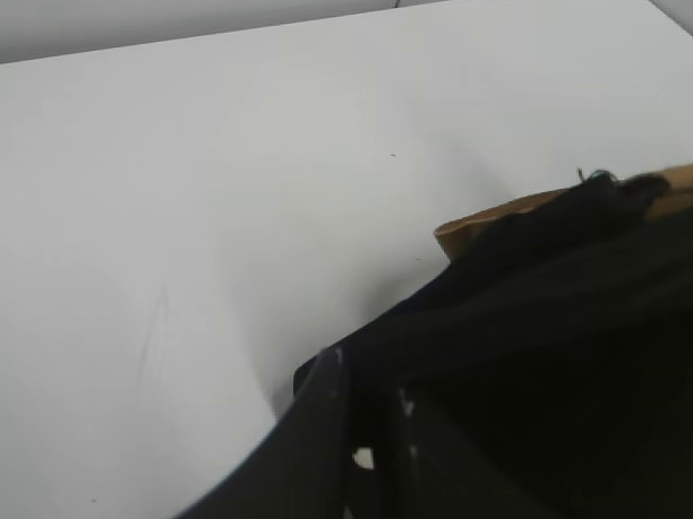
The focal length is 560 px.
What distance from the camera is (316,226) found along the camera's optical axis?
0.37 meters

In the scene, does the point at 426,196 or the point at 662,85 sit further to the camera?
the point at 662,85

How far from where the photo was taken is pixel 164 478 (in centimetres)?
26.6

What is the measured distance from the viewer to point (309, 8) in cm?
50.3

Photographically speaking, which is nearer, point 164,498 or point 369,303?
point 164,498

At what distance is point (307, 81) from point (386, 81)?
0.07m

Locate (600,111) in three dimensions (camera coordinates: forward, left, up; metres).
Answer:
(0.526, -0.241, 0.141)

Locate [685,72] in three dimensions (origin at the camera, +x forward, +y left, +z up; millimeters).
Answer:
(614, -376, 207)

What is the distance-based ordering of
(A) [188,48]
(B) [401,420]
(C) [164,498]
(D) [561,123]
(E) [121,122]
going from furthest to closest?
(D) [561,123] > (A) [188,48] > (E) [121,122] > (C) [164,498] > (B) [401,420]

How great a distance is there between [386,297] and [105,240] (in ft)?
0.56

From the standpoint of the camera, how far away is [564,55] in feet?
1.85

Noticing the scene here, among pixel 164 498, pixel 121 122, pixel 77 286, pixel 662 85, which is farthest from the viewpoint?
pixel 662 85

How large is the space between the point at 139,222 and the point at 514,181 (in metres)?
0.28

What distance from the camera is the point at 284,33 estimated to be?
466 mm

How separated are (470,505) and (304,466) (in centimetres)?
2.2

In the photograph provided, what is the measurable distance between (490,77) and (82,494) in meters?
0.45

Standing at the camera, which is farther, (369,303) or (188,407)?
(369,303)

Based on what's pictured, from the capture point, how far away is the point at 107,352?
0.950ft

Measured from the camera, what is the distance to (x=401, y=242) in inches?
14.88

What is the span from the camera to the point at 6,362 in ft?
0.90

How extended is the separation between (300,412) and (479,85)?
465 millimetres

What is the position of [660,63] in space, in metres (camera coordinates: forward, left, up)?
(0.609, -0.346, 0.216)

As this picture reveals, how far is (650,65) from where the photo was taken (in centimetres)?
60.2
